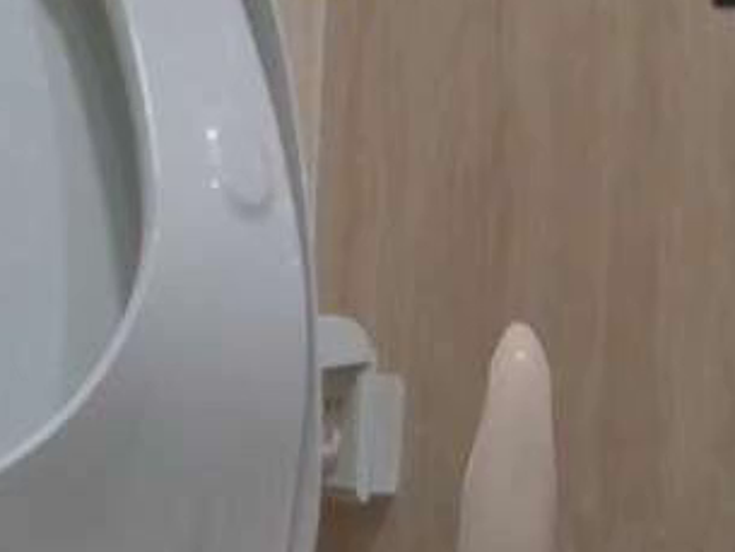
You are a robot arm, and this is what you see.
Estimate, in the real 3D scene, the distance from the surface at [215, 476] to the surface at [369, 124]. Use a full sentence.
=> As the crow flies, the surface at [215, 476] to the surface at [369, 124] is 536 mm.
Check whether the surface at [268, 237] lies at a greater depth than the surface at [690, 420].
=> no
In this photo, does the surface at [215, 476] lie less than 300 mm from the point the shot was taken from?
=> no
Can you estimate how far the surface at [690, 420] is from the surface at [637, 210]? Use a full sentence.
=> The segment joining the surface at [637, 210] and the surface at [690, 420] has a length of 136 mm.
I want to know how far the surface at [637, 210] is from the camera. Use a full sentence.
=> The camera sees the surface at [637, 210] at a depth of 616 mm.
How far away does the surface at [369, 124] sit from the point where this was shot? Use a full sentence.
=> The estimated depth of the surface at [369, 124] from the camera is 870 mm.
What's the distance from my viewpoint to the surface at [596, 73]? Use a full sentence.
=> The range from the camera to the surface at [596, 73] is 666 mm.
Please report the distance between the lens and the surface at [637, 244]. Use a full sentence.
=> The surface at [637, 244] lies at roughly 612 mm from the camera.
